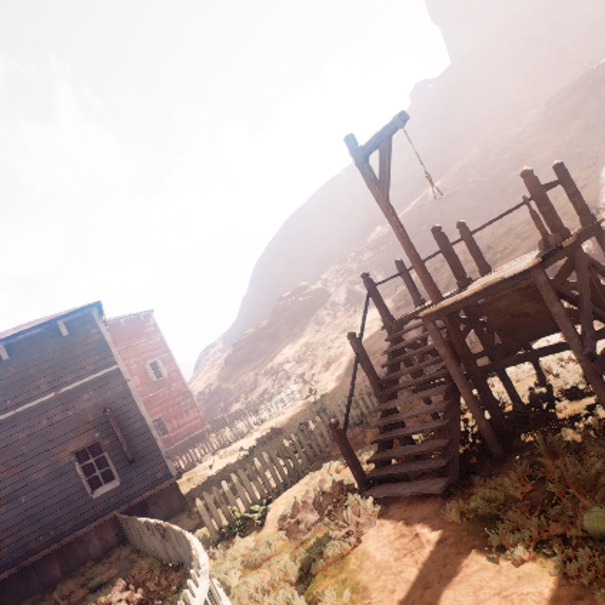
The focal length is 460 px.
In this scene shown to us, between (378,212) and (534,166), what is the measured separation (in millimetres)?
29707

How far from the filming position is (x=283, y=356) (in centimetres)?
4506

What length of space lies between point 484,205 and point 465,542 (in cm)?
4144

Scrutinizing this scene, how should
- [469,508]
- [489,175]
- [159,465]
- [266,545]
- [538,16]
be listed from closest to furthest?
1. [469,508]
2. [266,545]
3. [159,465]
4. [489,175]
5. [538,16]

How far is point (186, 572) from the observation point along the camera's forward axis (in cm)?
836

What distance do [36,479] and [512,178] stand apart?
40295mm

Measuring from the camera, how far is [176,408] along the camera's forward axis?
3365 centimetres

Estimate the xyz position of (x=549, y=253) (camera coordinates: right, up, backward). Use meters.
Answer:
(3.00, 0.56, -5.76)

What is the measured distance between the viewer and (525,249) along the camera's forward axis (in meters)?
25.0

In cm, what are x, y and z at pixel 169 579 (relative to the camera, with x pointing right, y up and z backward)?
(-235, -491, -761)

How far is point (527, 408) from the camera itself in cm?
804

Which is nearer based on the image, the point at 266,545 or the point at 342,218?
the point at 266,545

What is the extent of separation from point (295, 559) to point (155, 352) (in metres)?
30.3

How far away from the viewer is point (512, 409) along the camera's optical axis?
27.9 feet

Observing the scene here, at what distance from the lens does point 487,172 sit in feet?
152

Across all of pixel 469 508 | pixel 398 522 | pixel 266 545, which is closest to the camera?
pixel 469 508

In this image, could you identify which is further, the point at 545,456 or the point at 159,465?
the point at 159,465

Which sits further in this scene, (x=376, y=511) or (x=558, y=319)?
(x=376, y=511)

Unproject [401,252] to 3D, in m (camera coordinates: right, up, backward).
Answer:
(10.30, 5.03, -49.34)

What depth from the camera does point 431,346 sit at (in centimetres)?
787

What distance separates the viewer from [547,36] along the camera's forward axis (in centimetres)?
6127

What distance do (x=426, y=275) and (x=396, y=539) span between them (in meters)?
4.02

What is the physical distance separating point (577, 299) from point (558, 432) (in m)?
1.90
